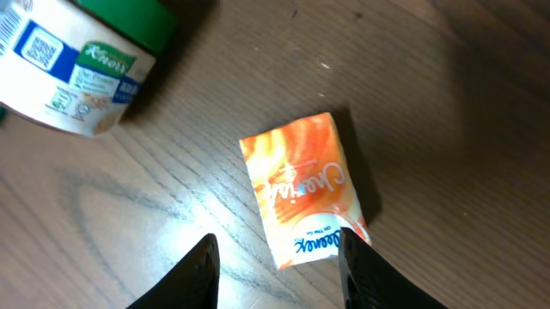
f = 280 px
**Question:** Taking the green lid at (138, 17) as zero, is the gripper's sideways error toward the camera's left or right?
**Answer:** right

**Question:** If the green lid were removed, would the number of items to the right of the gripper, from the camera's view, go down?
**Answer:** no

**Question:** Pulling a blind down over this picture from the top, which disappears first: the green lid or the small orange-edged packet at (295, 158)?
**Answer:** the green lid

